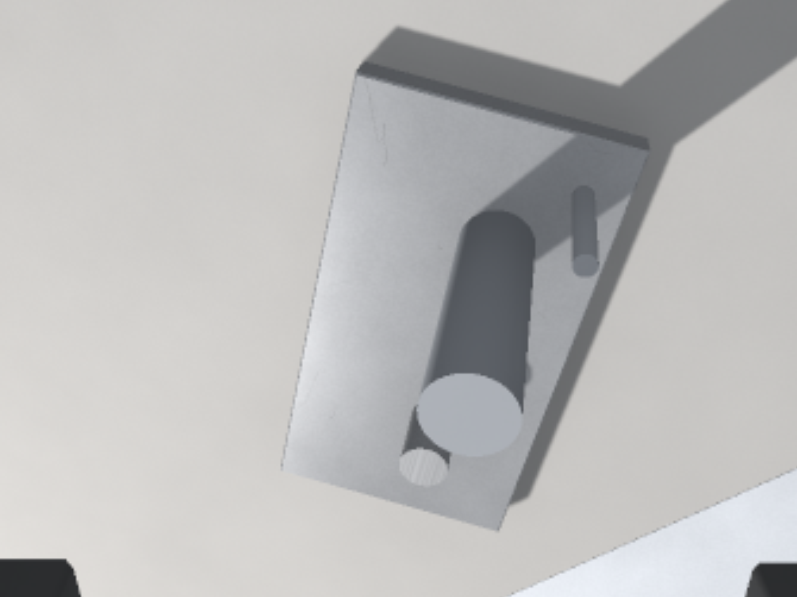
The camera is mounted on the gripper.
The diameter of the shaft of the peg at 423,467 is 1 cm.
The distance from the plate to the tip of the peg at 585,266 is 3 cm.
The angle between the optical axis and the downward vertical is 33°.
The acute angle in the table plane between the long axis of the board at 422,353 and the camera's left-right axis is 78°.
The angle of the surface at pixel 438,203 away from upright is 90°.
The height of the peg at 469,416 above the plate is 6 cm.
